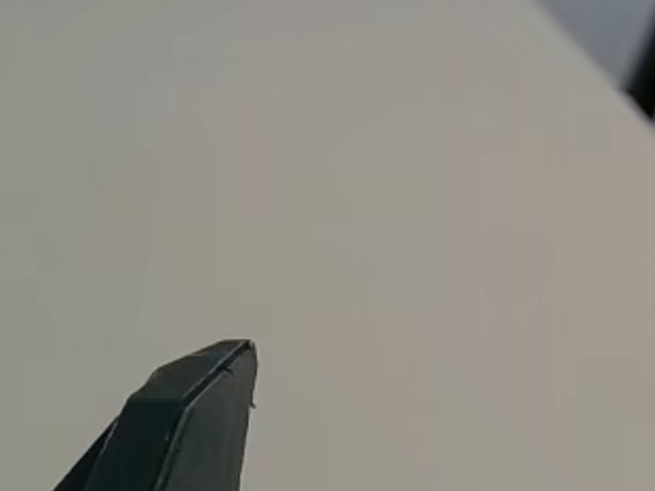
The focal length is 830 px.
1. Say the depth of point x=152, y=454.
9.2 cm
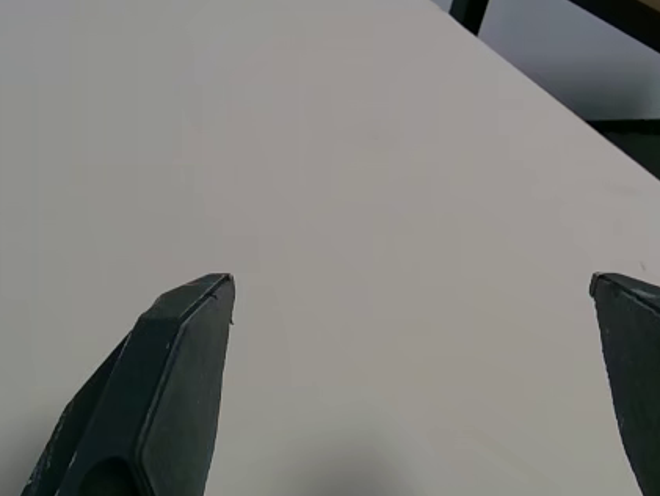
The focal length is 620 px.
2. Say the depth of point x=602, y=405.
19.3 cm
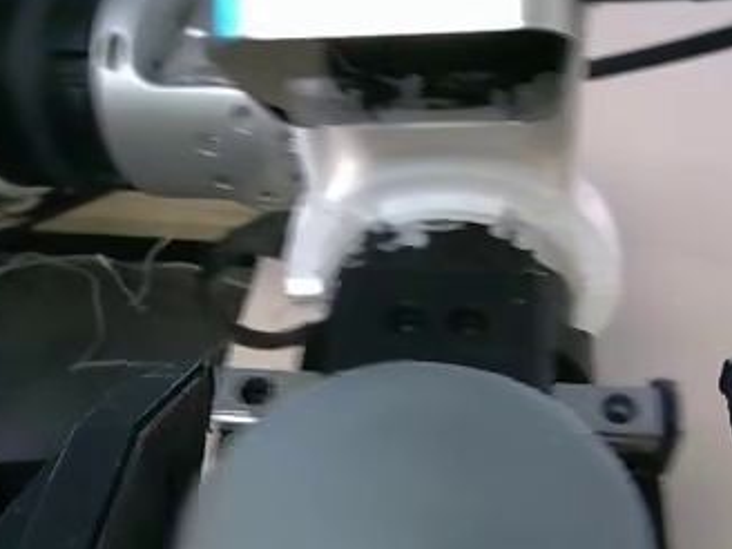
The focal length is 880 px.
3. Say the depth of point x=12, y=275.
123.5 cm
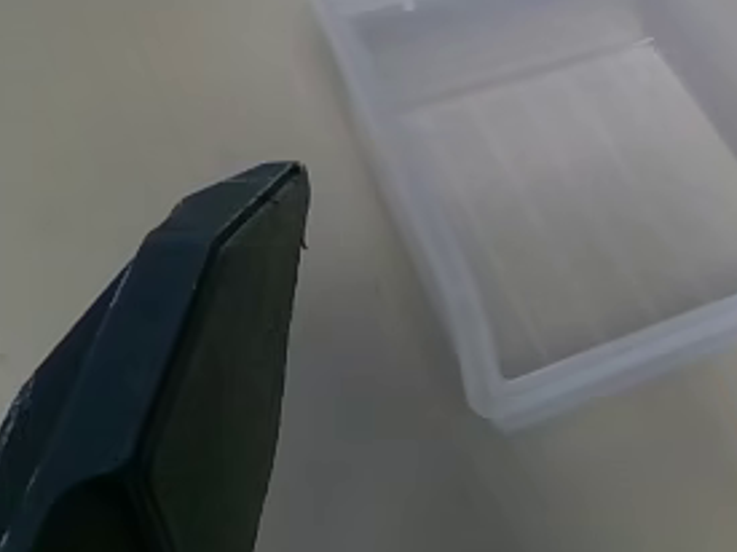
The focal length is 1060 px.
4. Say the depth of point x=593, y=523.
20.8 cm
